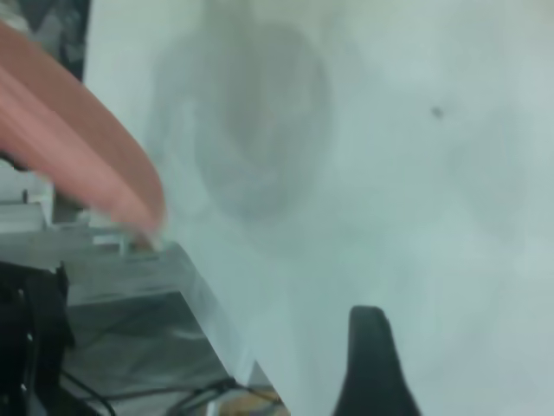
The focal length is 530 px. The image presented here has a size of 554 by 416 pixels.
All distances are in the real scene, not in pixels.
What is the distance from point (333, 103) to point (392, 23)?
2.33 inches

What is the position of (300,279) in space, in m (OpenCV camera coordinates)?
(0.019, 0.045, 0.356)

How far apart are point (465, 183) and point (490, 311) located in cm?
5.9

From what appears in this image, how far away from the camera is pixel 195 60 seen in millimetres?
477

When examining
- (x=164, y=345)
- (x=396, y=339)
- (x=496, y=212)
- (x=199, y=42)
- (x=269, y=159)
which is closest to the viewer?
(x=496, y=212)

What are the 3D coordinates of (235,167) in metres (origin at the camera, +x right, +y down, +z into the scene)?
(-0.030, -0.036, 0.425)

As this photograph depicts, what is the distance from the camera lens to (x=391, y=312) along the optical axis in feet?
0.942

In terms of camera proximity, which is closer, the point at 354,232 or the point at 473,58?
the point at 473,58

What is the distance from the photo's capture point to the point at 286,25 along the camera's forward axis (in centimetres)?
35.9

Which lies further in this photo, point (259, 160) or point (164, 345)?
point (164, 345)

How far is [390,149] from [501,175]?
0.219 ft

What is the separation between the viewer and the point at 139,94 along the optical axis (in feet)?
1.959

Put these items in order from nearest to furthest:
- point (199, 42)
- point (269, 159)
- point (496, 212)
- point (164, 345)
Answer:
1. point (496, 212)
2. point (269, 159)
3. point (199, 42)
4. point (164, 345)

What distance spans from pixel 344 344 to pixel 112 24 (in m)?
0.522

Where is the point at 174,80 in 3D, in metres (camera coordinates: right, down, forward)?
(-0.095, -0.129, 0.516)

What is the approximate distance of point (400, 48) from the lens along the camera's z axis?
0.276 m

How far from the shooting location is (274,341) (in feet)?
1.263

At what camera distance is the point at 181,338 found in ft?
3.951

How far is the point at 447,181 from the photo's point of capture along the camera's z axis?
0.254 m

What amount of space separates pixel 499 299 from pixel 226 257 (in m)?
0.251

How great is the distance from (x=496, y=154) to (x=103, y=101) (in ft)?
1.948

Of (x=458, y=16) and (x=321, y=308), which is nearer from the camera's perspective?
(x=458, y=16)

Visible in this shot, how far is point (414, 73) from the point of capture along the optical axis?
0.882 feet
